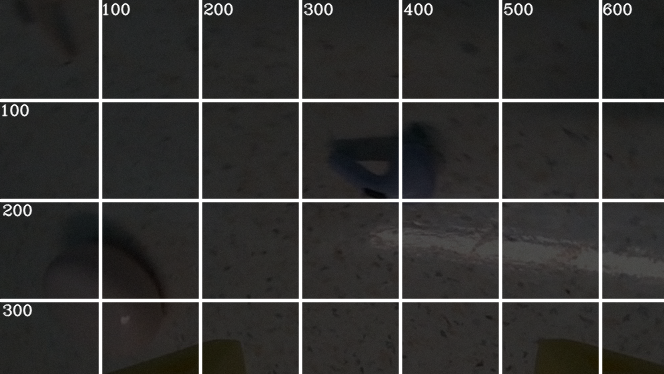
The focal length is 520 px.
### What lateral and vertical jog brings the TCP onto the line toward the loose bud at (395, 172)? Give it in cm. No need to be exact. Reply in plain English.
Move 0 centimeters right and 1 centimeter up to align with the loose bud at (395, 172).

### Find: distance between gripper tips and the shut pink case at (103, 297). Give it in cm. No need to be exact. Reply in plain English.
My estimate: 14 centimeters.

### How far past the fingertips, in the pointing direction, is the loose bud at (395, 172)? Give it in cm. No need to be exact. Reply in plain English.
6 centimeters ahead.

